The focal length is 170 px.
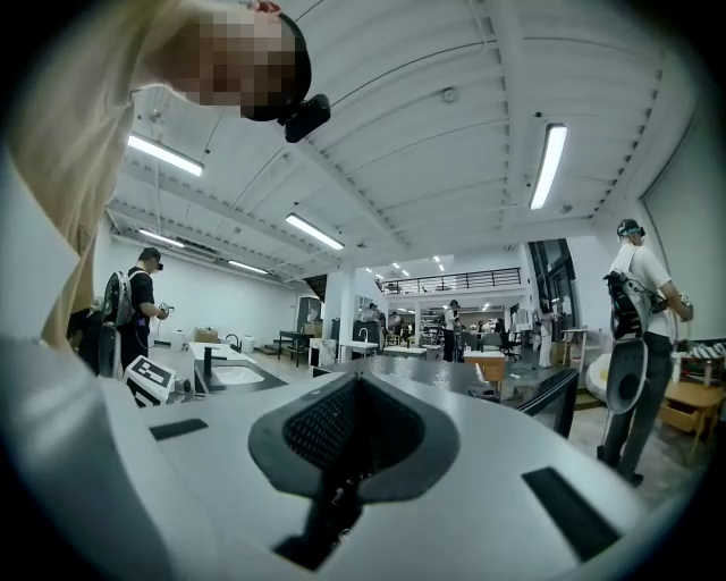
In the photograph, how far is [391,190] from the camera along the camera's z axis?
82.41 inches

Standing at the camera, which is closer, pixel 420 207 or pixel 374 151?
pixel 374 151

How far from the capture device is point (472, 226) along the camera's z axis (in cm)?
264.3

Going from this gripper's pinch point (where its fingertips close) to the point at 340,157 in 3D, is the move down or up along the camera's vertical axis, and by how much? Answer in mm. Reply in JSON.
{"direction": "up", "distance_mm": 1499}

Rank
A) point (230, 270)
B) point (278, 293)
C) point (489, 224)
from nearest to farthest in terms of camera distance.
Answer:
1. point (489, 224)
2. point (230, 270)
3. point (278, 293)

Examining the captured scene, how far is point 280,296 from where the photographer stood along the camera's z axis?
549.7 centimetres

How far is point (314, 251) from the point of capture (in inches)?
156.36

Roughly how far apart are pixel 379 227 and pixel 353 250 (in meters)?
1.49

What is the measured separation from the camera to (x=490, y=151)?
1266 mm

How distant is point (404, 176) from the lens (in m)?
1.85

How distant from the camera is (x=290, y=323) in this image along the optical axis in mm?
5587

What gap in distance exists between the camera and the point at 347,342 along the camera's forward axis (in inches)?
152.26

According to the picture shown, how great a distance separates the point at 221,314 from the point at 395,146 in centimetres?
594.0

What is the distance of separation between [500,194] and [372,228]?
2126 millimetres

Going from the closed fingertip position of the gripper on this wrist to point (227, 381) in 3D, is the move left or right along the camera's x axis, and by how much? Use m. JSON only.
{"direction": "left", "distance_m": 0.813}

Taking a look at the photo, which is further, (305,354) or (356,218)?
(305,354)

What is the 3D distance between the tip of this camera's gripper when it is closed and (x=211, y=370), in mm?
1433

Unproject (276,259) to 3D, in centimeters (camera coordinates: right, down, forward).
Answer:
(-255.3, -85.0, 483.2)

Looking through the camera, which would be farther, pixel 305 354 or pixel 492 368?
pixel 305 354

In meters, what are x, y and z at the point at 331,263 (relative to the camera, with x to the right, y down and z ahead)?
(-0.755, -0.614, 4.387)

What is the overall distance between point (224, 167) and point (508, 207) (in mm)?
3877

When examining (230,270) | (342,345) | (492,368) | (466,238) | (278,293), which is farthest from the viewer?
(278,293)

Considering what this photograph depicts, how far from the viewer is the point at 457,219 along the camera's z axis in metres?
2.53

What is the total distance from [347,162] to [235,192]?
182.8cm

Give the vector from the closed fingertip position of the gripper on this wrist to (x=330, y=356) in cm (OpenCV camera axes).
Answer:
(-71.2, 160.5, 378.0)

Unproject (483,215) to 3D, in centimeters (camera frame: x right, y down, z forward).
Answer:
(198.3, -116.9, 229.7)

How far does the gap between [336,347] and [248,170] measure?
3.86 m
